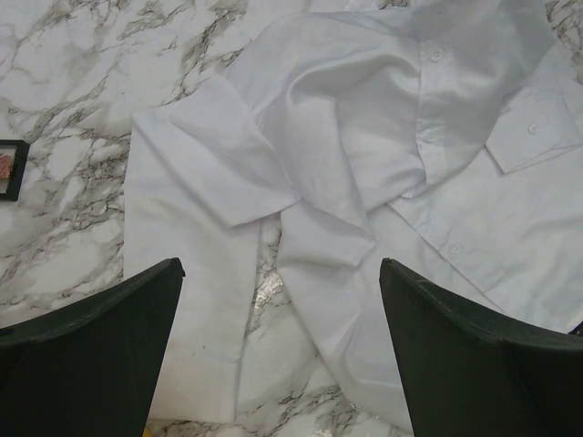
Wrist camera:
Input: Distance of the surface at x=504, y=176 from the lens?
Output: 0.367 m, roughly.
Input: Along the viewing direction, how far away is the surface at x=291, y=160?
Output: 0.326 m or so.
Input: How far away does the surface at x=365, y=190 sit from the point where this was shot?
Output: I'd say 0.344 m.
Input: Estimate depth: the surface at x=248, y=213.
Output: Somewhere near 0.342 m.
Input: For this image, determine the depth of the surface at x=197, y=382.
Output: That's 0.333 m.
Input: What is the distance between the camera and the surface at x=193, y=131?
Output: Depth: 0.380 m.
